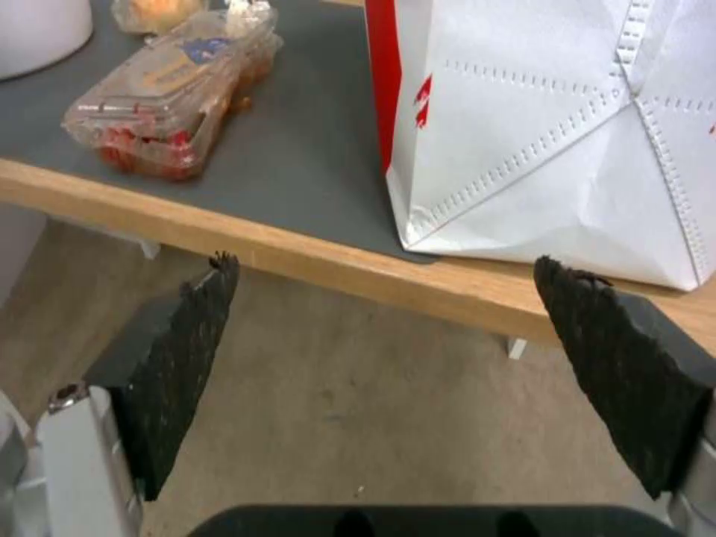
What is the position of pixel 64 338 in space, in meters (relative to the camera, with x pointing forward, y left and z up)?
(1.089, 0.897, -0.154)

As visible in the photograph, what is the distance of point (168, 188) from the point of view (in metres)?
0.288

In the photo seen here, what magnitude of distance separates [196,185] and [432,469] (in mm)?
823

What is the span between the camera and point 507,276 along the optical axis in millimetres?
254

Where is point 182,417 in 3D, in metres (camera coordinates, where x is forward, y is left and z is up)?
(0.088, 0.043, -0.027)

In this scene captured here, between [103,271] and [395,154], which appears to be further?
[103,271]

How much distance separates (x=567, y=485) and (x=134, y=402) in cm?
110.3

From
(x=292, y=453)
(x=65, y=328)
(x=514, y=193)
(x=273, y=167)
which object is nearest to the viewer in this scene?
(x=514, y=193)

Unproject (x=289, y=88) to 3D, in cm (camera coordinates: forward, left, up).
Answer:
(38.8, 7.5, 14.8)

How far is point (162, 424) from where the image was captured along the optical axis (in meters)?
0.080

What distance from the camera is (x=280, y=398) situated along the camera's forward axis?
3.263ft

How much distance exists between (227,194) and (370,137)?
0.137 meters

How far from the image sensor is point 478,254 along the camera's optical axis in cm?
24.9

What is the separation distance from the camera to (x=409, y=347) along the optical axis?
3.652 feet

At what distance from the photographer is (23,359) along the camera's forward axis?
1.045 meters

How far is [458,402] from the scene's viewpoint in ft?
3.361

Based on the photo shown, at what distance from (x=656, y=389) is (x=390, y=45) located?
19.7 centimetres

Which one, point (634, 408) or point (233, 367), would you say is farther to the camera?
point (233, 367)

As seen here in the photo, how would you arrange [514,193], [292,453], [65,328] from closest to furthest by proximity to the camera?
1. [514,193]
2. [292,453]
3. [65,328]

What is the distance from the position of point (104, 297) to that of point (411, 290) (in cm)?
127.3

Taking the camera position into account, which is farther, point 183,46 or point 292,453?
point 292,453

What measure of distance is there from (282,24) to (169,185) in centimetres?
28.2

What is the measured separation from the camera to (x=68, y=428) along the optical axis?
64mm
